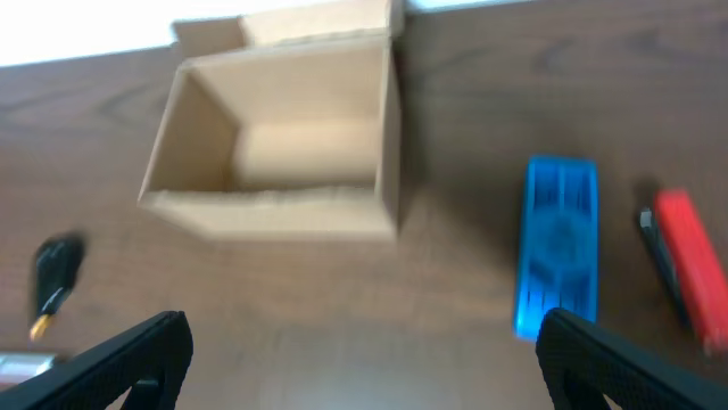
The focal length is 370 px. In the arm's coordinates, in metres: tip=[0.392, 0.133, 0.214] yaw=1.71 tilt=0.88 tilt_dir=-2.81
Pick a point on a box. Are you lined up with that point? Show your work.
Box: at (274, 163)
Where the gripper would land, going straight down: (421, 361)
Error right in the image ≈ -0.143 m
Error up in the image ≈ 0.193 m
Image right, in the arm's axes = (cos(yaw), sin(yaw)) = (cos(1.71), sin(1.71)) = (-0.139, 0.990)
Image up, in the arm's axes = (-sin(yaw), cos(yaw)) = (-0.990, -0.139)
Move = error right * image right + error up * image up = -0.143 * (-0.139, 0.990) + 0.193 * (-0.990, -0.139) = (-0.171, -0.168) m
Target = tip + move = (0.392, 0.133) + (-0.171, -0.168) = (0.221, -0.035) m
Distance to move = sqrt((-0.171)^2 + (-0.168)^2) = 0.240 m
Lined up (within 0.02 m)? 0.240 >= 0.02, so no
